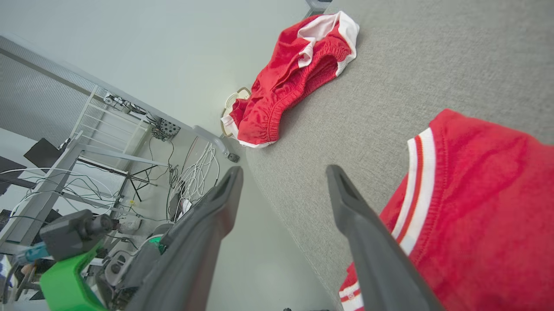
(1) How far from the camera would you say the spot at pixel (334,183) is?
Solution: The distance from the camera to the spot at pixel (334,183) is 9cm.
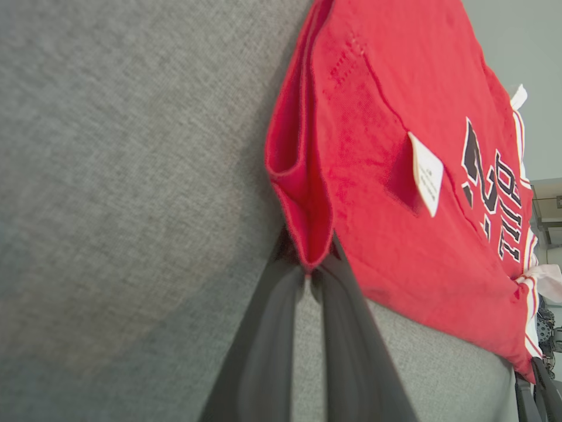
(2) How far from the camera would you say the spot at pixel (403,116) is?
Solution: The distance from the camera to the spot at pixel (403,116) is 13cm.
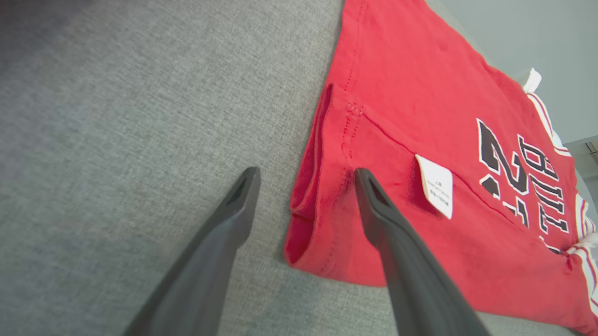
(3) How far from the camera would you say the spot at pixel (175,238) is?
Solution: The distance from the camera to the spot at pixel (175,238) is 9cm.
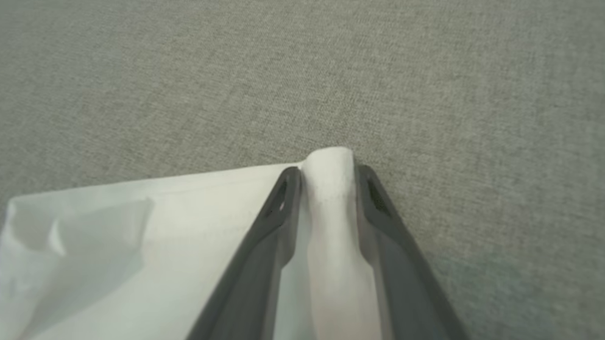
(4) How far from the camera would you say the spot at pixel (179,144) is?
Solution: The distance from the camera to the spot at pixel (179,144) is 12cm.
